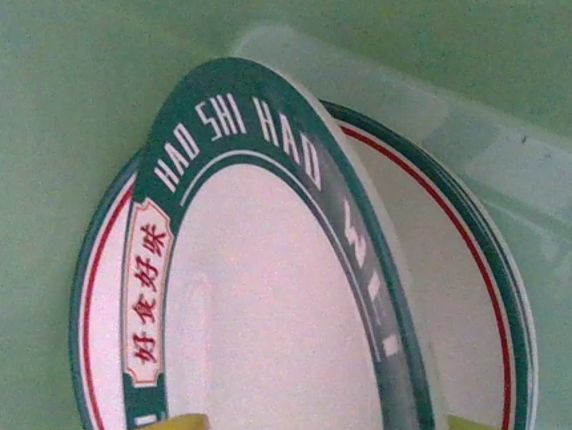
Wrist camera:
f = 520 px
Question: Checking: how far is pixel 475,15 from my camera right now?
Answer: 7.2 in.

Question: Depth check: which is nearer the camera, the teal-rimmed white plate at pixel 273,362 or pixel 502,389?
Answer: The teal-rimmed white plate at pixel 273,362.

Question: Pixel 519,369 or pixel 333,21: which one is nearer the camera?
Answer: Pixel 519,369.

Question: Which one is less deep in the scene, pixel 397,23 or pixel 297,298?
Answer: Pixel 297,298.

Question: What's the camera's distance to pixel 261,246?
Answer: 4.3 in.

